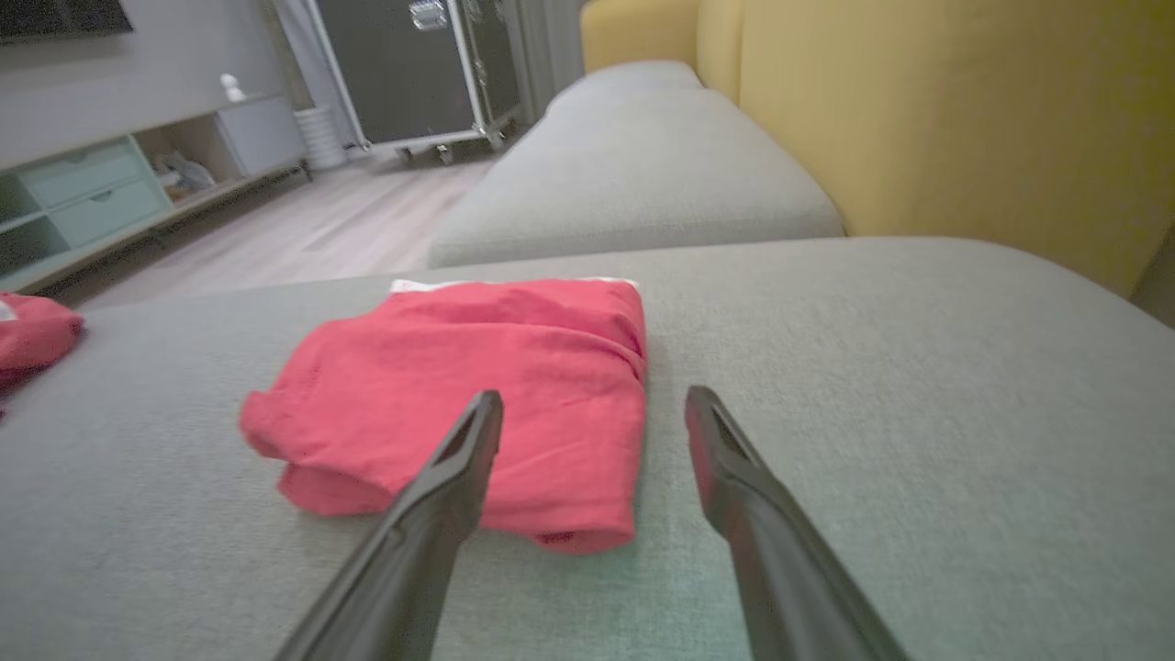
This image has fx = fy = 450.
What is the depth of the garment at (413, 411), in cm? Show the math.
Physical size ≈ 15.9 cm
Opposite edges: (243, 407), (644, 418)
Apparent size = √((644 - 243)² + (418 - 407)²) = 401 px
Depth = focal length × physical size / apparent size = 450 × 15.9 / 401 = 17.8 cm
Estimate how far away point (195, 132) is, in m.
2.146
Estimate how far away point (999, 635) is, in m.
0.133
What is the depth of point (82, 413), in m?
0.285
